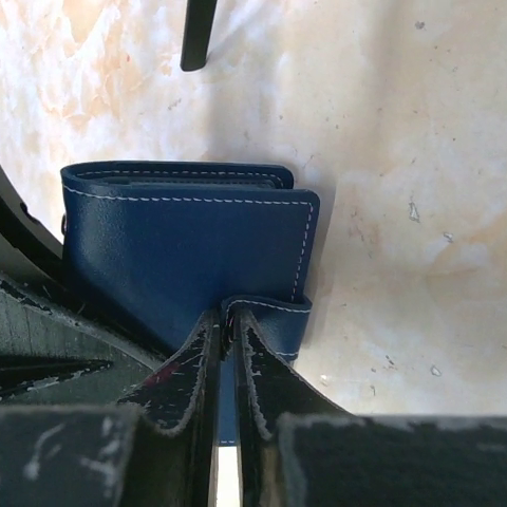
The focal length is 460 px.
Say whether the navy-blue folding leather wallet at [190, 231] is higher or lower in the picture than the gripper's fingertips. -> The navy-blue folding leather wallet at [190, 231] is higher in the picture.
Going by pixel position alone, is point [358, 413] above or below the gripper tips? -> Point [358, 413] appears below the gripper tips in the picture.
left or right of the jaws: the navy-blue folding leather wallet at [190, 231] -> Easy: left.
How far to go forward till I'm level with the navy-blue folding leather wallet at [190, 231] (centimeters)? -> Roughly 1.0 cm.
